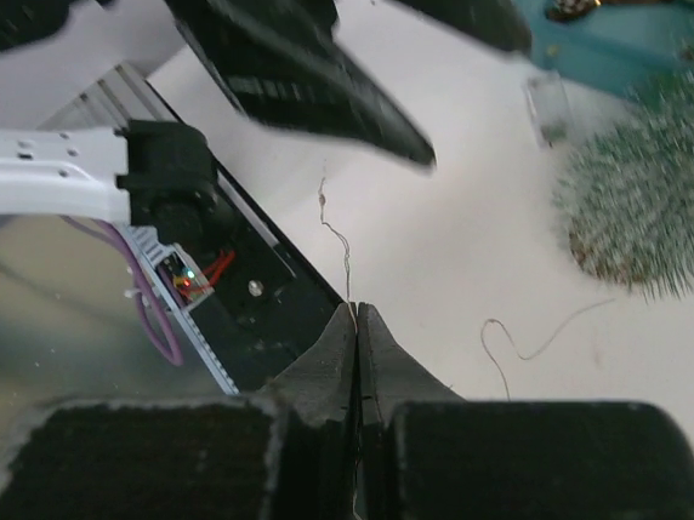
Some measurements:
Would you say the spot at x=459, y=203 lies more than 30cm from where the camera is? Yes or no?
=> yes
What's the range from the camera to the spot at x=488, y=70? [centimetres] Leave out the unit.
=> 50.3
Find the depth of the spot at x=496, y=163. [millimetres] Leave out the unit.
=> 465
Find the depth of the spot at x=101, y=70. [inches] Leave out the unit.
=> 25.1
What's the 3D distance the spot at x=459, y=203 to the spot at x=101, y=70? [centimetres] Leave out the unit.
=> 51.2
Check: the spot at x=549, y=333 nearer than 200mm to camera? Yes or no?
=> no
